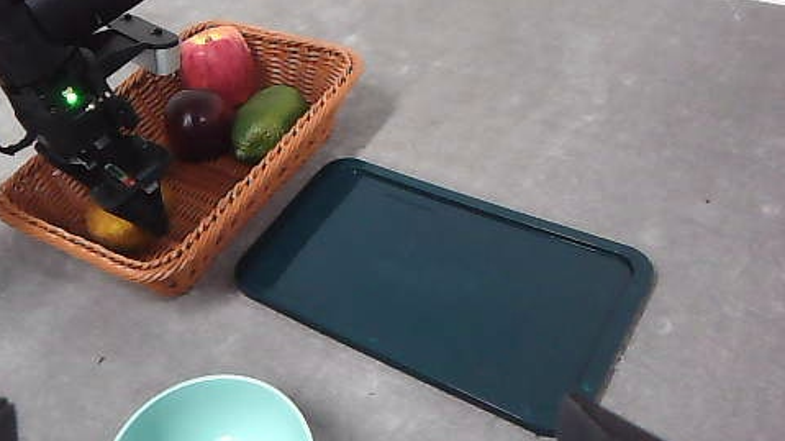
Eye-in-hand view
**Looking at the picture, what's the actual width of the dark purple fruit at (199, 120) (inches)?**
Approx. 2 inches.

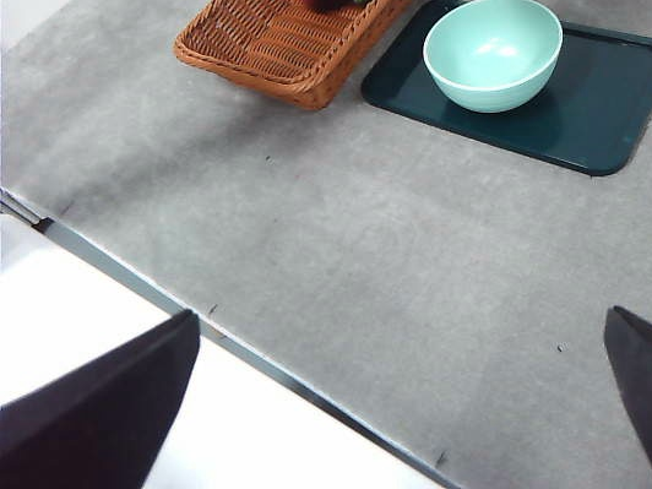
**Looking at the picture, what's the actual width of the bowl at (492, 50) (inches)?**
Approx. 5 inches.

